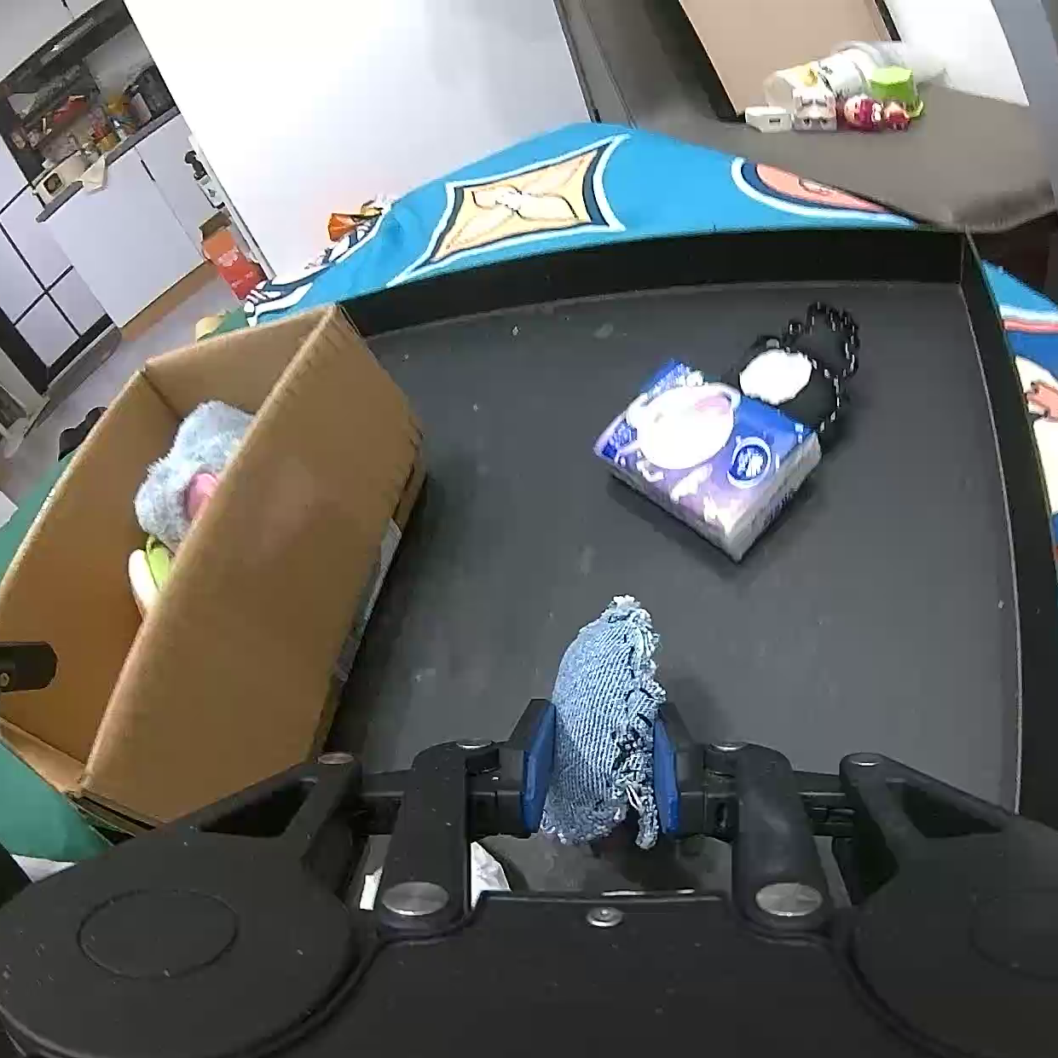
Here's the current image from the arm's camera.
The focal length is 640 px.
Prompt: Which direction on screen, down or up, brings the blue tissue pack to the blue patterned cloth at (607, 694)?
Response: down

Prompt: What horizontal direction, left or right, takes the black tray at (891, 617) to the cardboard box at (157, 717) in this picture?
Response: left

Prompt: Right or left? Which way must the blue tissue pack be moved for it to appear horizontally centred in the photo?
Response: left

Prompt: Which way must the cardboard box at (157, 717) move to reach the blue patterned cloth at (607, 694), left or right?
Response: right

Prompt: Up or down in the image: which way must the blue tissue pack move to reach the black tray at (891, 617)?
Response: down

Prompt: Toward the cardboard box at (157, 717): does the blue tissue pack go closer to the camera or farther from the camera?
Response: closer

